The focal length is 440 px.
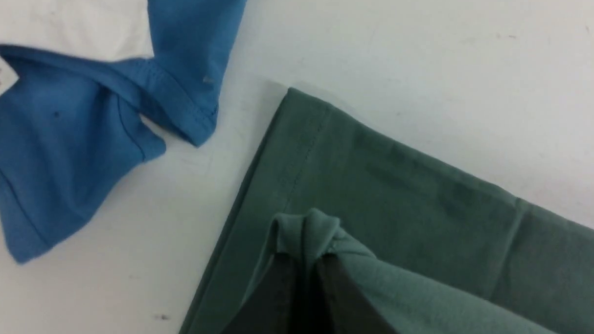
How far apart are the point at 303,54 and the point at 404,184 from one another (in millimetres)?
85

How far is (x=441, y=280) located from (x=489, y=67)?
118mm

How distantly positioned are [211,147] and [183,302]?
3.00 inches

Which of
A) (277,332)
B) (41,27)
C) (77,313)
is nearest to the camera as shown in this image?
(277,332)

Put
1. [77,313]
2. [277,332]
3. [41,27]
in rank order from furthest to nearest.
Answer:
[77,313], [41,27], [277,332]

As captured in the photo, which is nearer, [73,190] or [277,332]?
[277,332]

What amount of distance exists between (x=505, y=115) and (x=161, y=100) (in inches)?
7.03

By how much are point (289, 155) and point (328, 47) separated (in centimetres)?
6.2

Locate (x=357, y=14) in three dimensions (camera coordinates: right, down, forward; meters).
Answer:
(0.032, -0.081, 0.237)

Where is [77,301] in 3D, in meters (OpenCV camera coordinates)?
(-0.103, 0.063, 0.206)

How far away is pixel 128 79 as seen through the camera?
0.200 meters

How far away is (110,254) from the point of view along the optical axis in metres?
0.210

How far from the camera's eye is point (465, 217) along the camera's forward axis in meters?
0.223

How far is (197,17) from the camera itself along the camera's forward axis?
20.0 centimetres

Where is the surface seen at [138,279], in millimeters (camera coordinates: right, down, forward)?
(-75, 54, 210)

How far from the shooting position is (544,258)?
0.734 feet

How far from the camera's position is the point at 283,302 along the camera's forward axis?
0.088 metres

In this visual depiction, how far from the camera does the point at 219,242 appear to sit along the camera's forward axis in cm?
21.5

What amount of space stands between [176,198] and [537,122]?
0.643 ft

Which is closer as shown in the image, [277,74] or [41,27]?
[41,27]

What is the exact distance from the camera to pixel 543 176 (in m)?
0.240

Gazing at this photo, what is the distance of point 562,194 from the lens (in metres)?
0.240
